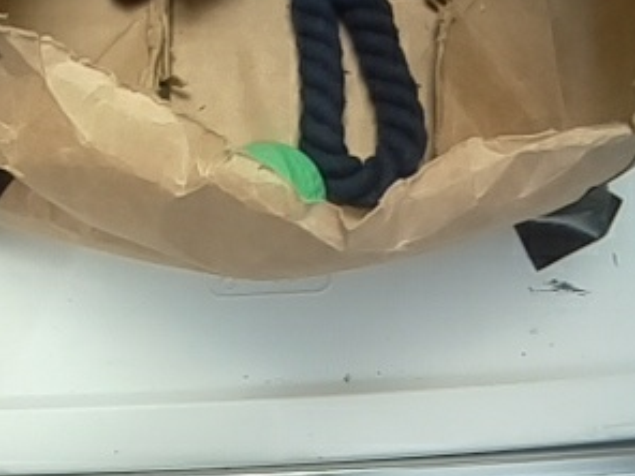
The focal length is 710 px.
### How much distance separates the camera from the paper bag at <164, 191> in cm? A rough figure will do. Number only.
16

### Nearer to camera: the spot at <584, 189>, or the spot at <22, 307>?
spot at <584, 189>

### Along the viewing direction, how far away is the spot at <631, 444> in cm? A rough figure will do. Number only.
30

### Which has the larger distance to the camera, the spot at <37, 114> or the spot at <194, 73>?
spot at <194, 73>

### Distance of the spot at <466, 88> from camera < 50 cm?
Yes

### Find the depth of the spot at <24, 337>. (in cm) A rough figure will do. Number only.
26

